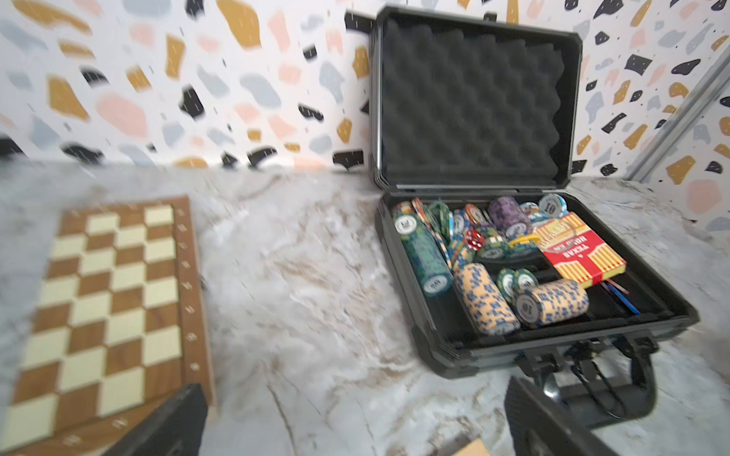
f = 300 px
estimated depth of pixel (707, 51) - 55.2 centimeters.
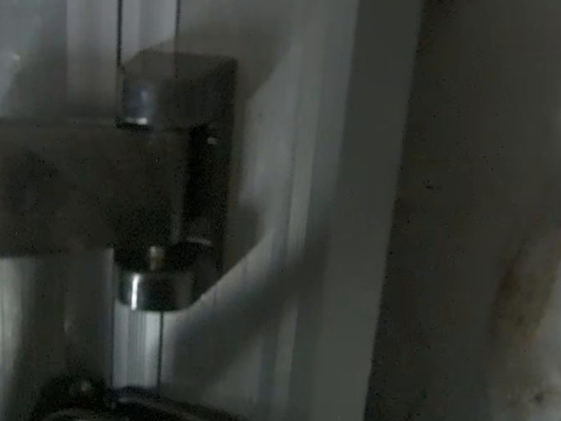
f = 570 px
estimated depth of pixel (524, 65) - 19.2 centimeters.
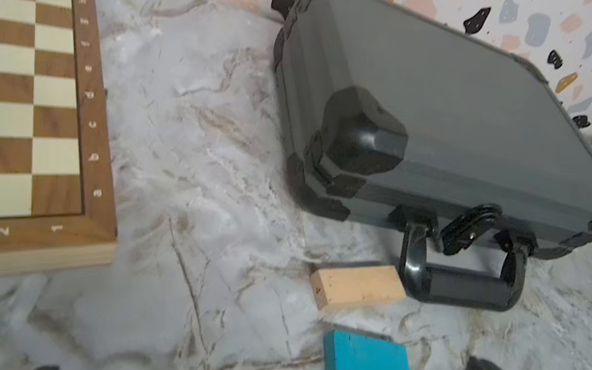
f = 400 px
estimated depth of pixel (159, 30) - 38.7 centimeters.
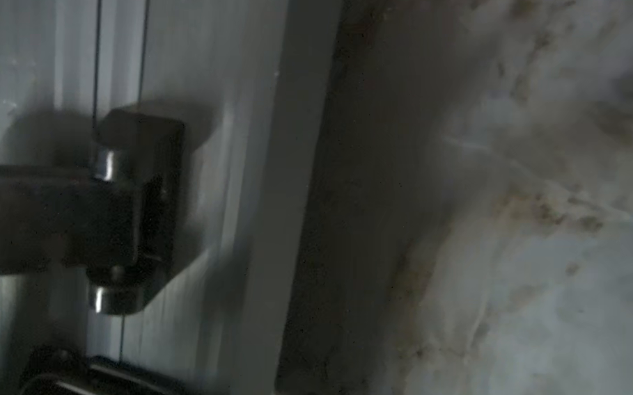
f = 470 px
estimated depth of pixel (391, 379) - 22.4 centimeters.
